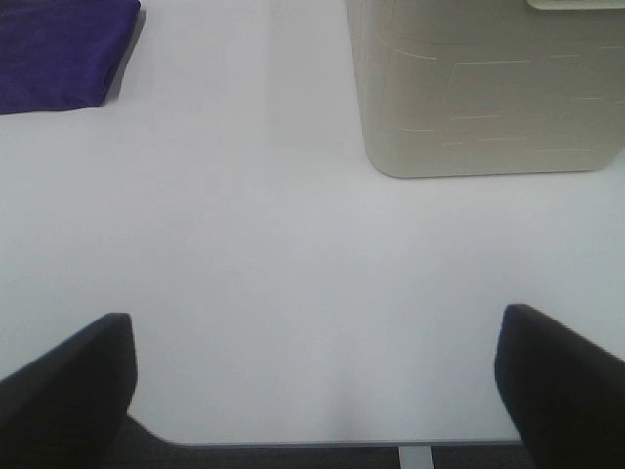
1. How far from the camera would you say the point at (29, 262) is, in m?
0.365 m.
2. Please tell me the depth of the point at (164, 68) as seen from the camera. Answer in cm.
47.3 cm.
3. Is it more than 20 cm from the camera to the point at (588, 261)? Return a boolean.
True
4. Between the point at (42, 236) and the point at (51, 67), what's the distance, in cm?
19.0 cm.
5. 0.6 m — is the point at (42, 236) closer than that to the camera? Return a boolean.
True
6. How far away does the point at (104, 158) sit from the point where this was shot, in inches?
16.4 in.
